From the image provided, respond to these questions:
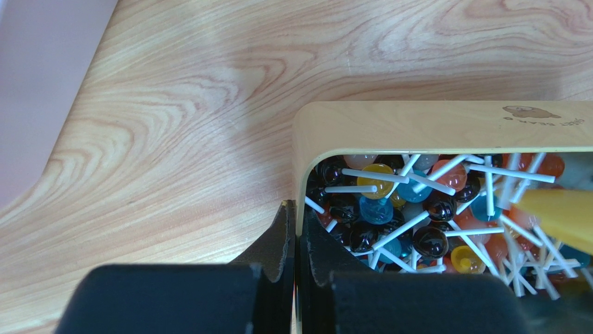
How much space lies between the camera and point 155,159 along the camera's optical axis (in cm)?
18.8

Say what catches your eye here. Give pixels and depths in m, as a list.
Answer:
- scoop (560,216): 0.149 m
- cream box (432,125): 0.125 m
- candies (376,209): 0.152 m

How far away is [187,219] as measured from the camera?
0.681ft

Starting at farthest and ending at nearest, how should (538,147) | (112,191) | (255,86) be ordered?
(112,191), (255,86), (538,147)

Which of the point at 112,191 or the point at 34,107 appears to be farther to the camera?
the point at 112,191

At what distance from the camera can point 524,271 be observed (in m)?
0.172

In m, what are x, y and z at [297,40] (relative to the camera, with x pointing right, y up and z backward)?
(-0.002, 0.072, -0.166)

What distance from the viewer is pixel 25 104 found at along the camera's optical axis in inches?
6.40

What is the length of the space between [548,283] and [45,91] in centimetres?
29.7

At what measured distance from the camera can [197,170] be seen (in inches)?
7.61

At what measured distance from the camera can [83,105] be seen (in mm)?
171

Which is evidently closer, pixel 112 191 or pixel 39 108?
pixel 39 108

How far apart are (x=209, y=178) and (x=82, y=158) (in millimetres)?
78

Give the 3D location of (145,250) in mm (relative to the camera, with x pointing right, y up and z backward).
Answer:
(-112, -58, -216)

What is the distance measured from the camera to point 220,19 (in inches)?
6.26

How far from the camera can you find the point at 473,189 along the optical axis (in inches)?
6.05

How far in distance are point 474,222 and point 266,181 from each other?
0.125 m

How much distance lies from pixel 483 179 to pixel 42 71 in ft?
0.781
